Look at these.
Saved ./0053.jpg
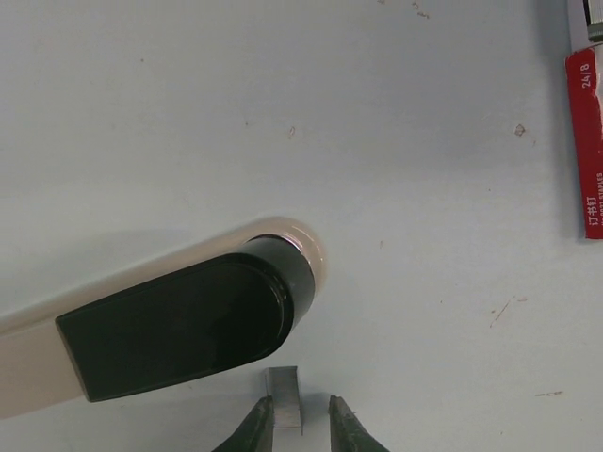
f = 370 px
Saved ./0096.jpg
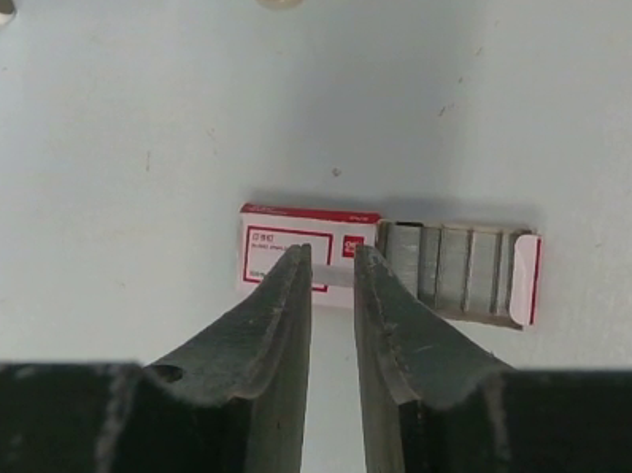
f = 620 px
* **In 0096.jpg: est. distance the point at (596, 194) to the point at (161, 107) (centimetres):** 22
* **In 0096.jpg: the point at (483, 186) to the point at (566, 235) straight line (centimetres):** 4
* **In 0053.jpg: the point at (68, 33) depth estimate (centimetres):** 11
